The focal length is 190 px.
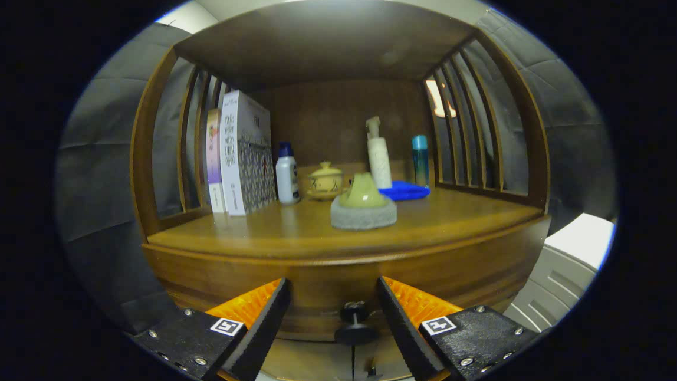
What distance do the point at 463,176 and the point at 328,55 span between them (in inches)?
16.77

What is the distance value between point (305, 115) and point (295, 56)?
192 mm

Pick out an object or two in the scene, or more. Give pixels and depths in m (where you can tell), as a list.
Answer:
- dark round knob (355, 324)
- blue cloth (404, 190): 0.331 m
- pump bottle (379, 154): 0.399 m
- teal bottle (420, 158): 0.390 m
- blue cap (286, 150): 0.360 m
- countertop stand boxed books (242, 155): 0.291 m

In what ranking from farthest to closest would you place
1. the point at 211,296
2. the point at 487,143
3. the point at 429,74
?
the point at 429,74 > the point at 487,143 > the point at 211,296

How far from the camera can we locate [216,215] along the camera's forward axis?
299 millimetres

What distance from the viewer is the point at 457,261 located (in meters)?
0.140

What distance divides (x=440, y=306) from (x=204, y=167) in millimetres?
411

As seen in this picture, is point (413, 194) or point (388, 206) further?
point (413, 194)

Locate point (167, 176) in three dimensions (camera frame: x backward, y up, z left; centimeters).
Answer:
(-22.7, 3.2, 28.5)

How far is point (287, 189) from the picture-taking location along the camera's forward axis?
36.1 centimetres

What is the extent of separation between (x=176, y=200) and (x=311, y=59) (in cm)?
42.9

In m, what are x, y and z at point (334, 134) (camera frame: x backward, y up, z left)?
(-0.478, 0.166, 0.009)

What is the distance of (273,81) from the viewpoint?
16.56 inches

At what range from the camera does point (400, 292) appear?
0.111 meters

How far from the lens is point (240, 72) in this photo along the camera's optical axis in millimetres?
331

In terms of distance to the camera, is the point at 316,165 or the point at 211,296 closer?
the point at 211,296

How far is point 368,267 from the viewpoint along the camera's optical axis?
0.139 m

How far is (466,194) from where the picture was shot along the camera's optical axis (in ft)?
1.045
